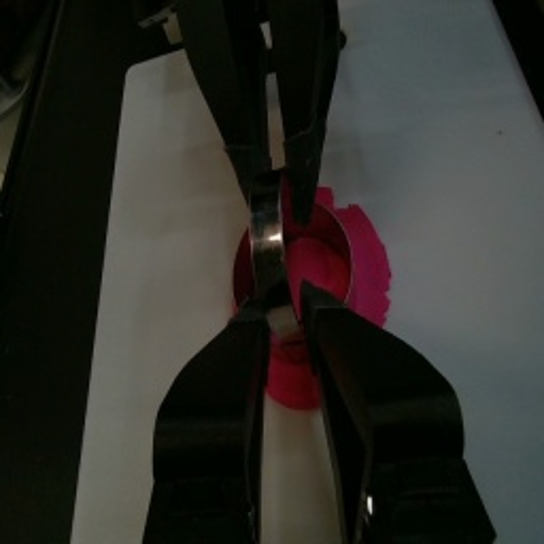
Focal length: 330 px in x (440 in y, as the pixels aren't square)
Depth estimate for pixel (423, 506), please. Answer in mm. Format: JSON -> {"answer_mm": 64}
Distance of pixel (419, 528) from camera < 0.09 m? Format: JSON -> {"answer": true}
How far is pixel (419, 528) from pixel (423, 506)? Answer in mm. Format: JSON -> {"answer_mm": 3}
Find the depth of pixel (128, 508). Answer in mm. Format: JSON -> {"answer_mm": 171}
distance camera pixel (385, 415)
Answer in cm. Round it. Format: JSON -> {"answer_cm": 7}
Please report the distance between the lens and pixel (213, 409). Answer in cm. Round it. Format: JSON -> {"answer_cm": 7}
